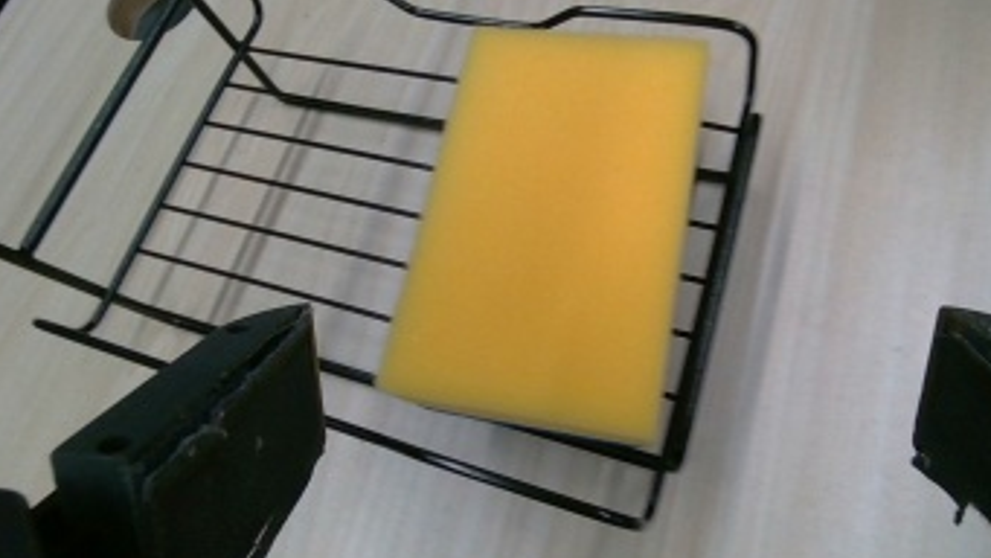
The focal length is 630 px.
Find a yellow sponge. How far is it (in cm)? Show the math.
Pixel: (533, 318)
Edge pixels: (425, 209), (681, 244)
Span in pixels = √((681 - 425)² + (244 - 209)²) = 258 px
Physical span ≈ 6.8 cm
Distance = focal length · physical span / span in pixels = 630 · 6.8 / 258 = 16.6 cm
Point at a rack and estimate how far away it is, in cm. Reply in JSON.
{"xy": [353, 263], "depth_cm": 24.4}
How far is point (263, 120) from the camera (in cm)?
27.4
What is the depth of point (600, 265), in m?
0.158
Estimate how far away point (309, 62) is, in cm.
28.1
